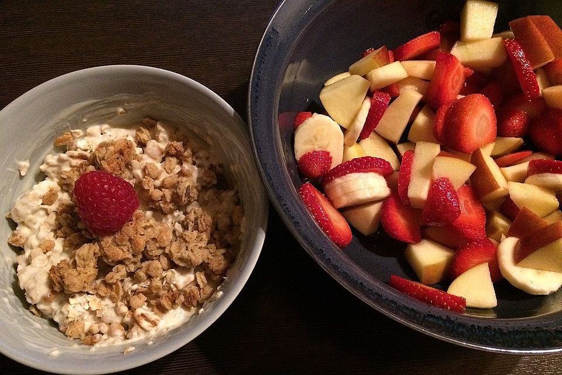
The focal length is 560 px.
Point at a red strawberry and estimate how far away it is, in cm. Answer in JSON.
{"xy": [428, 294], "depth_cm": 24.3}
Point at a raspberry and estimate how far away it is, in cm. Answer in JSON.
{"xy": [104, 201], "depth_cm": 24.1}
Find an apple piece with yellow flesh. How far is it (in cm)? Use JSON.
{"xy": [422, 172], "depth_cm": 27.0}
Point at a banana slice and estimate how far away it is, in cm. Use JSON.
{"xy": [319, 137], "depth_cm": 26.9}
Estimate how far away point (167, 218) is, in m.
0.267
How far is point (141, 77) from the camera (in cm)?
26.1
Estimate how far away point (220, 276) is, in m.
0.257
